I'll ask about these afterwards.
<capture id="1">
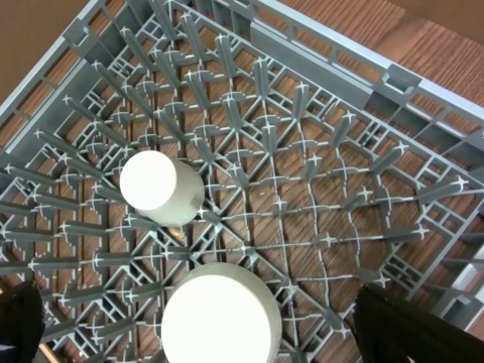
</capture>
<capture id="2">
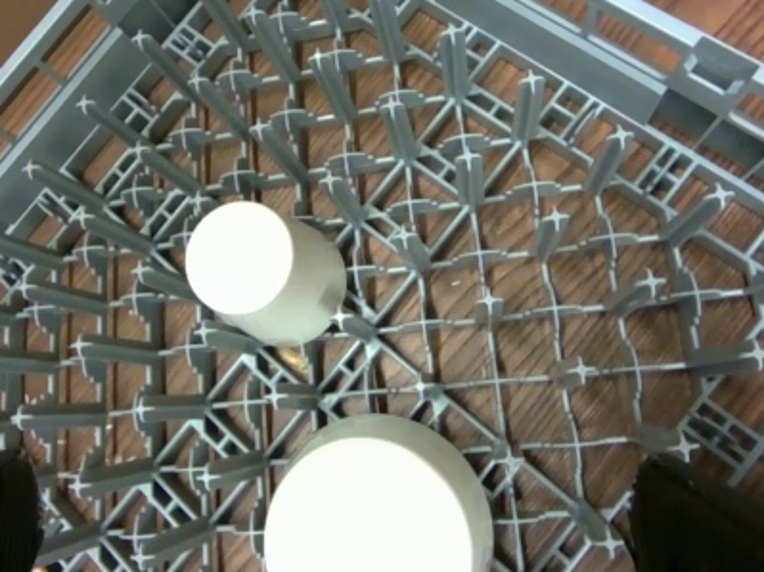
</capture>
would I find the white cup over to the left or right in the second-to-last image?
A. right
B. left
B.
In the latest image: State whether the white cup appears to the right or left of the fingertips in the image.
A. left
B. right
A.
